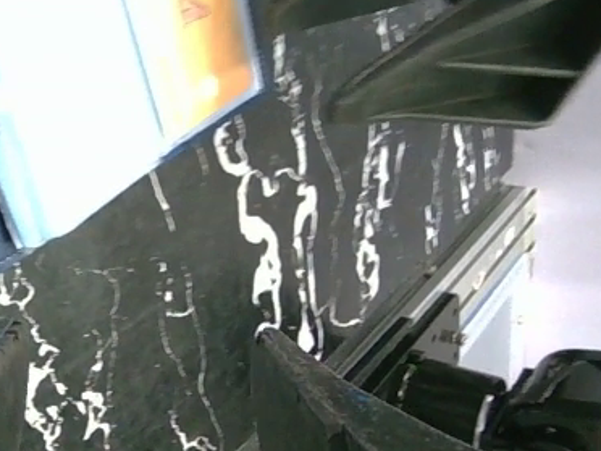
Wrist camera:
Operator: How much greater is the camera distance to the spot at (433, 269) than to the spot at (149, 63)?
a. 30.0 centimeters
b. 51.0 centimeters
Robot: a
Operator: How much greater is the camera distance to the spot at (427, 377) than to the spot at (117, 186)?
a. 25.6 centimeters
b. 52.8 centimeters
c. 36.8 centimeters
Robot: a
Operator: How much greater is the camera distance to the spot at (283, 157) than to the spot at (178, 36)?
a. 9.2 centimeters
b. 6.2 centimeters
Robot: a
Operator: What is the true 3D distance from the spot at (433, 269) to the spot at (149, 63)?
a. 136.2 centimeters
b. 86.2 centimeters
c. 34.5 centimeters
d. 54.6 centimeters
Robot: c
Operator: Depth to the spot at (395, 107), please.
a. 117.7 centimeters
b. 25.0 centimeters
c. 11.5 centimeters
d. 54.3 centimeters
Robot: b
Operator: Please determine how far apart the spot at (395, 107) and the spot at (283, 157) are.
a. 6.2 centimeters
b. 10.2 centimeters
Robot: b
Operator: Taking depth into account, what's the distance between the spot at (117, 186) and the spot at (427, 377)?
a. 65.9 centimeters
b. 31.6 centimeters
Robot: b
